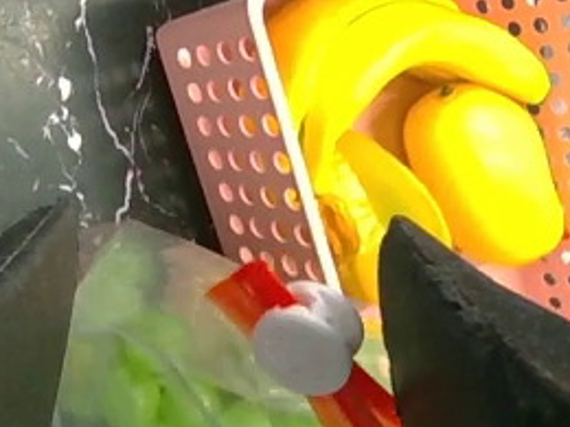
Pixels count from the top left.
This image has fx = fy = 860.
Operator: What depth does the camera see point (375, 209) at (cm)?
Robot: 38.8 cm
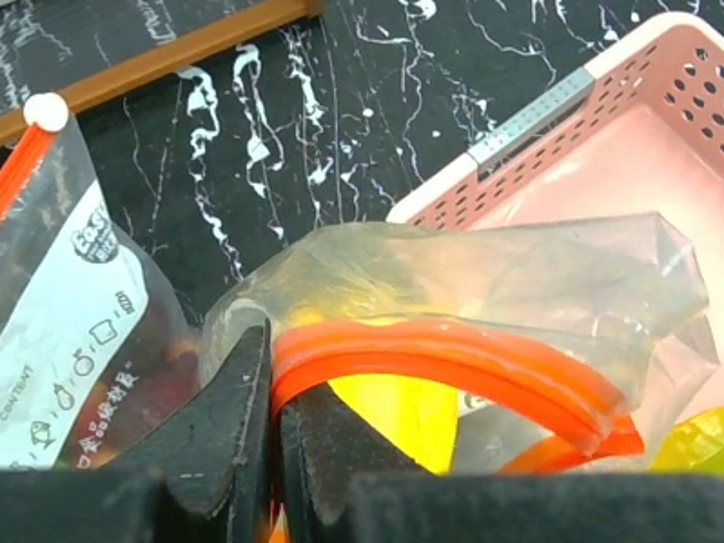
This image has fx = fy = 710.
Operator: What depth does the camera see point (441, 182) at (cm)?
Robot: 38.3 cm
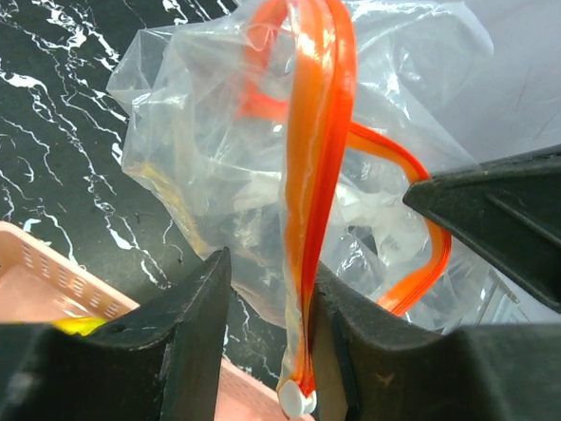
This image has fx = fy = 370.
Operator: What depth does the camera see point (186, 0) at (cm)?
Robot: 50.1 cm
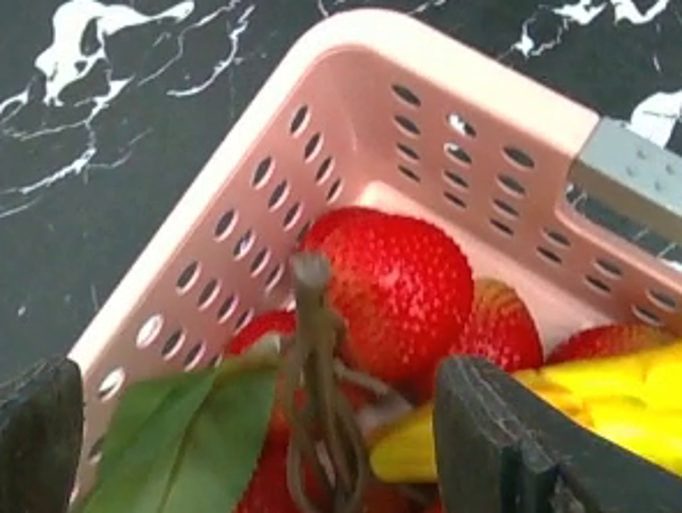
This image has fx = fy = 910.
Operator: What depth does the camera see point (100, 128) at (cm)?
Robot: 29.6 cm
